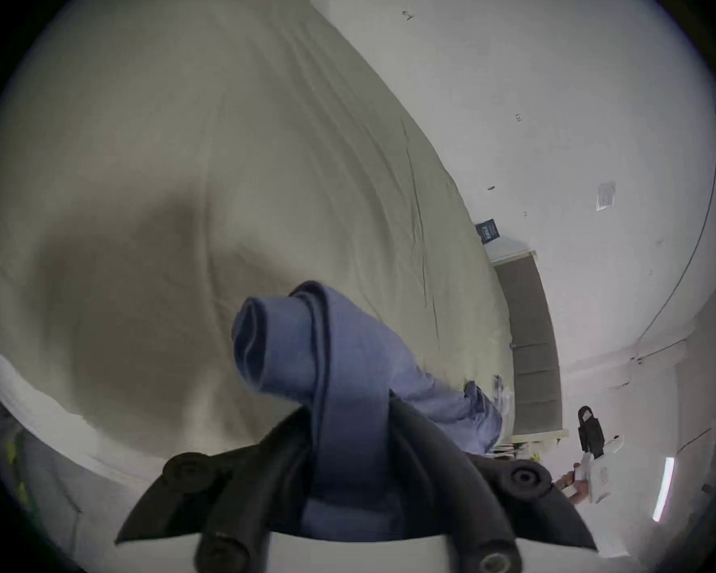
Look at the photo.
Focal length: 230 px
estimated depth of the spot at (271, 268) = 162 millimeters
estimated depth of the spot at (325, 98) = 272 millimeters
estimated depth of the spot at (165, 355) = 93 millimeters
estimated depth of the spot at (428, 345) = 332 millimeters
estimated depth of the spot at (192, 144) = 122 millimeters
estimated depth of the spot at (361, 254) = 249 millimeters
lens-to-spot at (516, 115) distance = 693 millimeters
